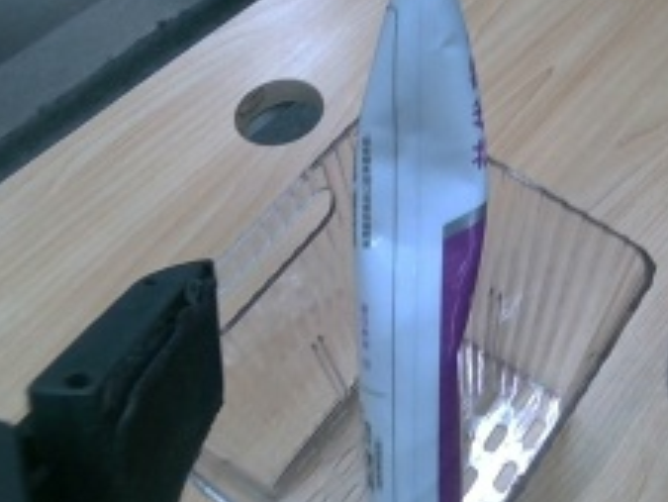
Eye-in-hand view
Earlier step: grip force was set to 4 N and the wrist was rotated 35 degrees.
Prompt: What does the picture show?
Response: A white and purple tube is held upright over a clear plastic basket on a wood-grain table, with a black gripper part at the left.

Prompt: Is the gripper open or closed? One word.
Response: Open

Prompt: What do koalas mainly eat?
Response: Eucalyptus leaves

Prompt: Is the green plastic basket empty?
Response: The plastic basket is clear, not green.

Prompt: is the tube @ column 420, row 277 closer than 5 inches to the camera
Response: no

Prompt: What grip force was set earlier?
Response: The grip force was set to 4 N.

